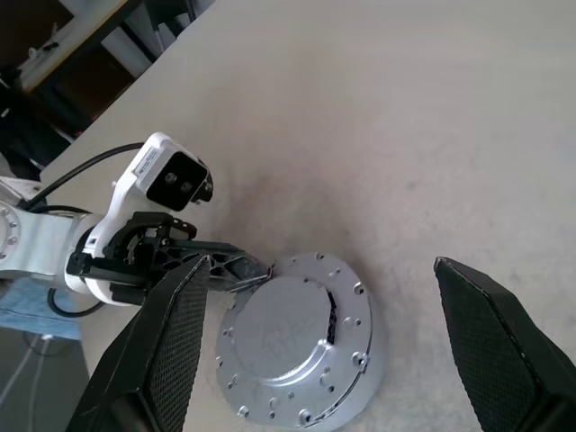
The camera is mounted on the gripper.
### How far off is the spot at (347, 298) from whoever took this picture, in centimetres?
17.2 cm

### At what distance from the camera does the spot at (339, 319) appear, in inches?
6.5 in

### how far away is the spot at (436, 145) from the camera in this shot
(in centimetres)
25.0 cm

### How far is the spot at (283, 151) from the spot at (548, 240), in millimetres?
222 mm

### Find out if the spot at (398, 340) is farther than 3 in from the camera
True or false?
true

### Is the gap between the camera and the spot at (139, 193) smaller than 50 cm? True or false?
true

